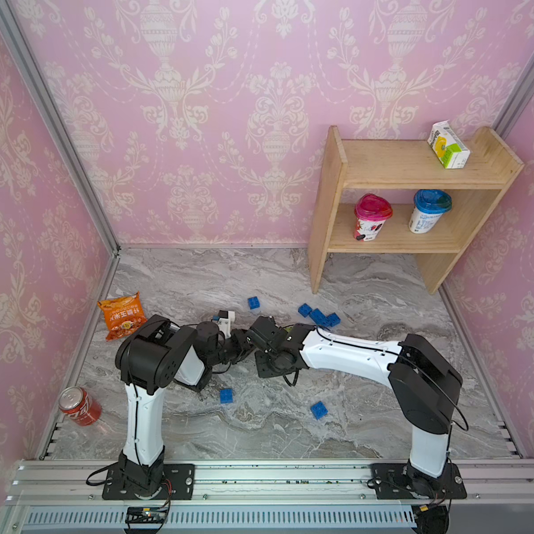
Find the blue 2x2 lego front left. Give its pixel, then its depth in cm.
(227, 396), 86.2 cm
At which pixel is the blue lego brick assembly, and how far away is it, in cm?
(332, 319), 100.8 cm
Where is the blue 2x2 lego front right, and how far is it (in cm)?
(318, 410), 83.8 cm
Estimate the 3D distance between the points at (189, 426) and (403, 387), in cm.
57.0
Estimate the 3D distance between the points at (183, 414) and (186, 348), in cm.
34.6
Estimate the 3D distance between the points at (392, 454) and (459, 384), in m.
0.38
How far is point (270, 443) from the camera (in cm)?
80.9
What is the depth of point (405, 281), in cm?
113.3
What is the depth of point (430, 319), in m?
1.03
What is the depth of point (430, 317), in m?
1.03
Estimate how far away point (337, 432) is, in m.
0.82
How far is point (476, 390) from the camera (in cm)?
89.0
